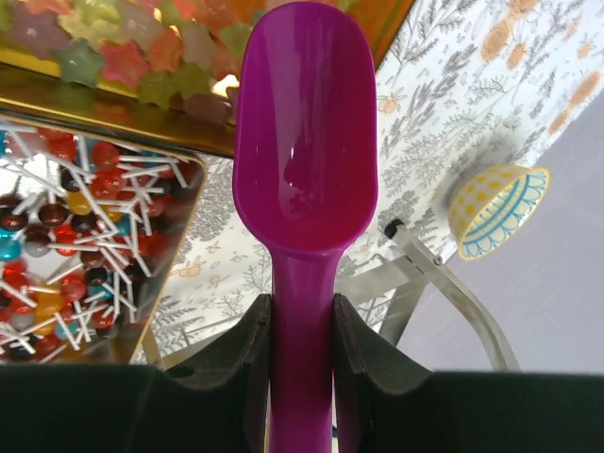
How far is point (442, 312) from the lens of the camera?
1.821 ft

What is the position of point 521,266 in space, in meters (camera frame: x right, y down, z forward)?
(0.288, 0.047, 0.484)

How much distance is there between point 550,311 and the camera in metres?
0.453

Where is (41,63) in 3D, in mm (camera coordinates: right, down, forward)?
(-111, -71, 156)

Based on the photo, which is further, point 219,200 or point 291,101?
point 219,200

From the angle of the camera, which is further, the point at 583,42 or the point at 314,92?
the point at 583,42

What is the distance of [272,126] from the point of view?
0.121m

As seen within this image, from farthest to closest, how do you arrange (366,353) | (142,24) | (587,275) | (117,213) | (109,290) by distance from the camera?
(587,275)
(109,290)
(117,213)
(142,24)
(366,353)

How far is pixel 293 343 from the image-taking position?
116 mm

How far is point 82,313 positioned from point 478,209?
347mm

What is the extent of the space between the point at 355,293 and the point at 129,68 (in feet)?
0.835

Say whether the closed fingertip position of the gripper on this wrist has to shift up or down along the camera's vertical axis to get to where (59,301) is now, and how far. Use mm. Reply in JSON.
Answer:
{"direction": "down", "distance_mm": 27}

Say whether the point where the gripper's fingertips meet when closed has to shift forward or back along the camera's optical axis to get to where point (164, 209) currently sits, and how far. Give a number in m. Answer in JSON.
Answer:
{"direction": "forward", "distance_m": 0.076}

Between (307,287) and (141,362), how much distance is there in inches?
3.44

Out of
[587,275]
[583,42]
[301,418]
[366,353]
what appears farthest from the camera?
[587,275]

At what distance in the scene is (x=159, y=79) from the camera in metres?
0.180

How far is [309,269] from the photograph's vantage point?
122 mm

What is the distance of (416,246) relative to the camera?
379 millimetres

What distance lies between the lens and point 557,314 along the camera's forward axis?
1.468 feet

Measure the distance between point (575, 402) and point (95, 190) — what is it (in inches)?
8.45

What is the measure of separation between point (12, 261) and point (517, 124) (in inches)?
17.83

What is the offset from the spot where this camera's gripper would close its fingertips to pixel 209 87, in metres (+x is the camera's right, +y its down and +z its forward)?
(-0.047, -0.095, 0.046)

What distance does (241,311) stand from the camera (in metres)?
0.098

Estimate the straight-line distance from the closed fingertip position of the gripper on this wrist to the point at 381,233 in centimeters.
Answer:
27.1

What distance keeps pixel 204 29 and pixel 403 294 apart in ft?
1.106

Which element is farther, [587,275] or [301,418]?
[587,275]

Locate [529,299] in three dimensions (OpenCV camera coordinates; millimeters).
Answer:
(292, 88, 471)
